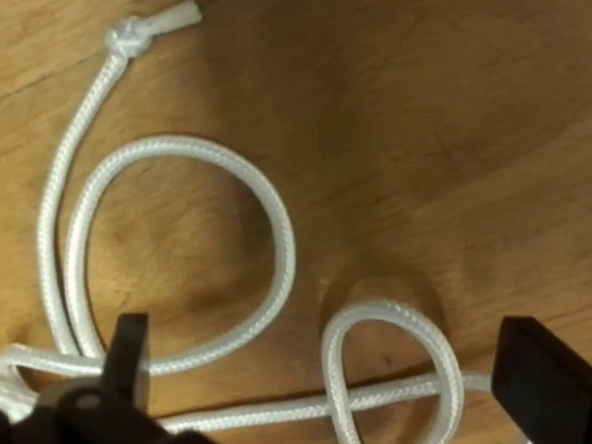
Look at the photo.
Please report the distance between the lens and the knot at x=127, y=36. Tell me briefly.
Approximately 7.1 inches.
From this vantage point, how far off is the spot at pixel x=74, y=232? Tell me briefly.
About 7.7 inches from the camera.
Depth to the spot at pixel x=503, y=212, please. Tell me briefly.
Roughly 7.9 inches from the viewpoint.
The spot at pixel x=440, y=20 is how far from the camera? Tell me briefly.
7.4 inches.
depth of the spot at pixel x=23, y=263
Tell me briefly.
8.0 inches from the camera.
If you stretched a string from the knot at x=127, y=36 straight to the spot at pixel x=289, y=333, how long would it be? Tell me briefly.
It comes to 4.1 inches.
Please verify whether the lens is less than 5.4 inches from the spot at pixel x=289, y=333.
No.
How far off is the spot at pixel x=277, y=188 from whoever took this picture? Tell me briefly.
About 7.8 inches from the camera.
